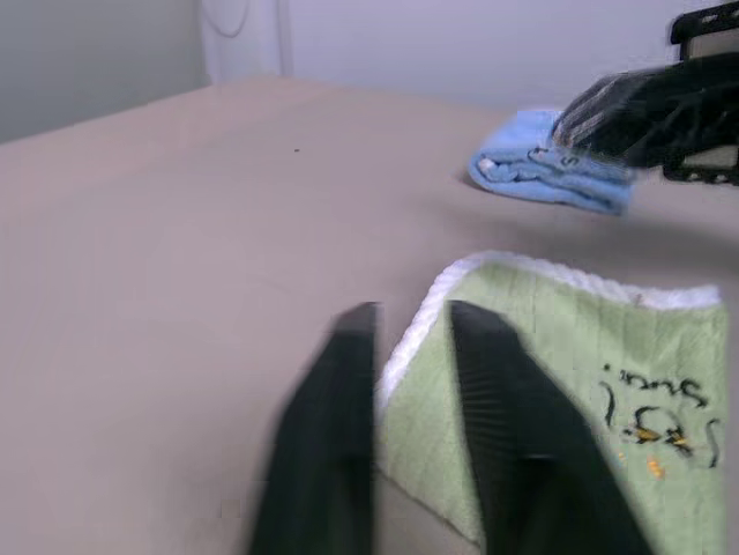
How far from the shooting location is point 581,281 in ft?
0.846

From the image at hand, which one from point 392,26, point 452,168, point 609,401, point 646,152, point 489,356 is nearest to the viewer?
point 489,356

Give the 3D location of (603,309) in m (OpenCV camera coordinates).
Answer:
(0.127, 0.015, 0.246)

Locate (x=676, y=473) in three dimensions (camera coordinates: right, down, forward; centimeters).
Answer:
(12.5, 7.8, 18.4)

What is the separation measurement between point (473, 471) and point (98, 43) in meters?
1.065

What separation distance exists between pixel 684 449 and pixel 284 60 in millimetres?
1034

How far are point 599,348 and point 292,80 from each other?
0.730 meters

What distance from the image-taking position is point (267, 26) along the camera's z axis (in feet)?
3.194

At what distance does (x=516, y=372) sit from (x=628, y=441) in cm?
16.0

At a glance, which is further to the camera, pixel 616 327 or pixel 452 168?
pixel 452 168

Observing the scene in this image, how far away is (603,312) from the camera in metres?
0.245

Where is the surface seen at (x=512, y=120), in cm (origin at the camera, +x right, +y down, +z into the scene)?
(14.9, -17.0, 47.5)

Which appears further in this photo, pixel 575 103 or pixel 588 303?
pixel 588 303

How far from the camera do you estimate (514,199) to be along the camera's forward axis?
0.426 metres

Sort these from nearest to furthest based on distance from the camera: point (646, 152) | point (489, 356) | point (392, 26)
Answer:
point (489, 356) < point (646, 152) < point (392, 26)

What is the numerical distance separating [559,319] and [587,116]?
12.7cm

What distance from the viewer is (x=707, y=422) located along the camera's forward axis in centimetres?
20.3

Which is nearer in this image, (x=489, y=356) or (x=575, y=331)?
(x=489, y=356)

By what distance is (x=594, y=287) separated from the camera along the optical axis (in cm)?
25.5

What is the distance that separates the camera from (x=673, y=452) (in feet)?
0.625

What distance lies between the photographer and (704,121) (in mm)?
145

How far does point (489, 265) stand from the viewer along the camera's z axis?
0.275 metres
